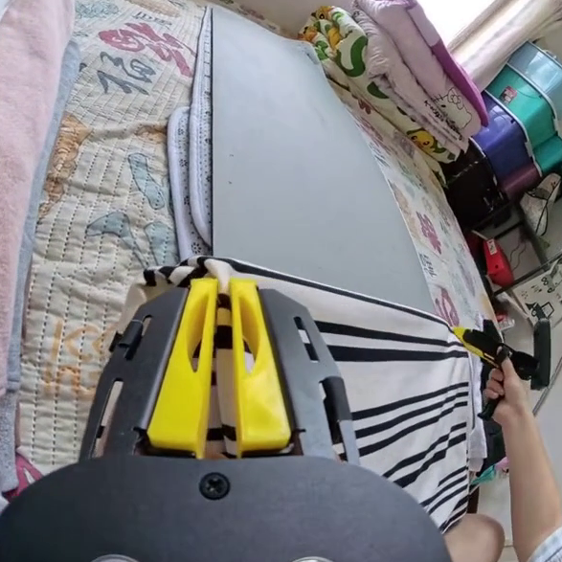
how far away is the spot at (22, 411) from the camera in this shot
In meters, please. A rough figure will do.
It's about 0.12 meters away.

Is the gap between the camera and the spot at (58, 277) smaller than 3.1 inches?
no

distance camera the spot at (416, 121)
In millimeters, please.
The depth is 1170 millimeters.

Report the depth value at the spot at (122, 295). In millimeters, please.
194 millimeters from the camera.

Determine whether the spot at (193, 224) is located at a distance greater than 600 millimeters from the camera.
no

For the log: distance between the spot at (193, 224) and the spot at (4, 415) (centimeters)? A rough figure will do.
23 centimeters or so.

